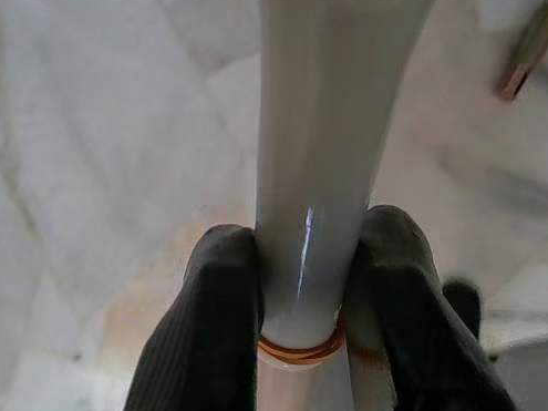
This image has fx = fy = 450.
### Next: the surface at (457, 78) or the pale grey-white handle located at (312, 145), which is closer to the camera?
The pale grey-white handle located at (312, 145)

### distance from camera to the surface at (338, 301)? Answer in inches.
3.7in

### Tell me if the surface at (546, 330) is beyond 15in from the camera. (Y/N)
Y

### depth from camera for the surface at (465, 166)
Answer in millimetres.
665mm

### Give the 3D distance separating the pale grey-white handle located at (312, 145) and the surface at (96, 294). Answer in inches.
25.0in

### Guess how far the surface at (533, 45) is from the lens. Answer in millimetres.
651mm

